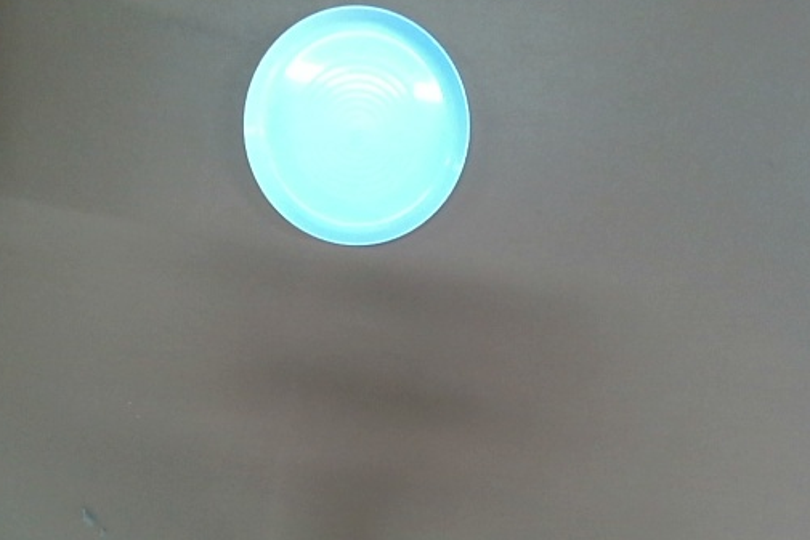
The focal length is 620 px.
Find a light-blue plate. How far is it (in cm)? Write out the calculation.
Location: (356, 111)
Opposite edges: (356, 7), (356, 244)
Apparent span = 244 − 7 = 237 px
Physical span ≈ 18.6 cm
Depth = focal length × physical span / apparent span = 620 × 18.6 / 237 = 48.7 cm
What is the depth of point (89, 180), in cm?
54.3
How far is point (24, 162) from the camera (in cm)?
54.0
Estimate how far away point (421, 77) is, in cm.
50.3
